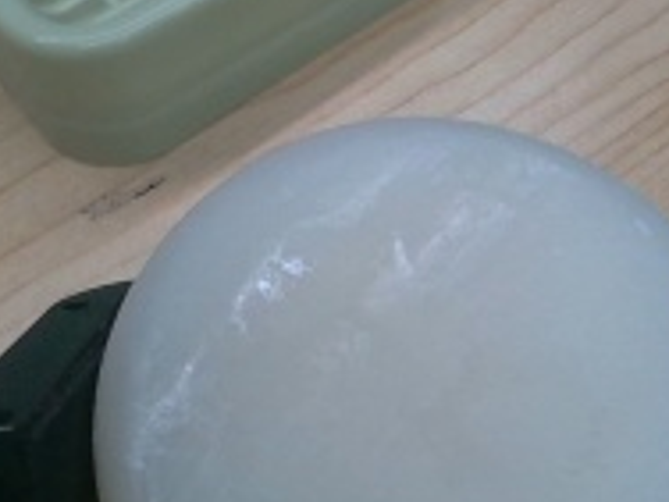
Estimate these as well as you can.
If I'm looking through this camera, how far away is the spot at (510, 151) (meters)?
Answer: 0.069 m
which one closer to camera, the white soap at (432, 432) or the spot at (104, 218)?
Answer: the white soap at (432, 432)
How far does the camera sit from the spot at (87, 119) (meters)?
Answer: 0.159 m
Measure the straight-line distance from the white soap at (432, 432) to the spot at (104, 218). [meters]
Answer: 0.120 m
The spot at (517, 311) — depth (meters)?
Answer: 0.061 m
